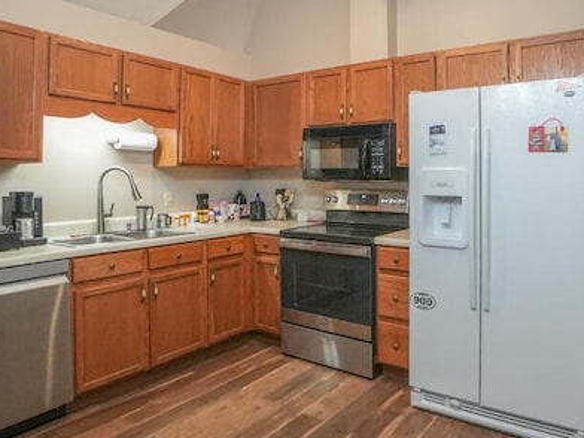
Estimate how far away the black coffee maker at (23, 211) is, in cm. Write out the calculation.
Endpoints: (24, 190), (24, 245)
True size ≈ 31.0 cm
Size in the image = 245 − 190 = 55 px
Focal length ≈ 500 px
Depth = focal length × true size / size in the image = 500 × 31.0 / 55 = 281.8 cm
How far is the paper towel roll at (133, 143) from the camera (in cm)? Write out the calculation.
Endpoints: (108, 140), (158, 143)
True size ≈ 34.3 cm
Size in the image = √((158 − 108)² + (143 − 140)²) = 50 px
Depth = focal length × true size / size in the image = 500 × 34.3 / 50 = 343.0 cm
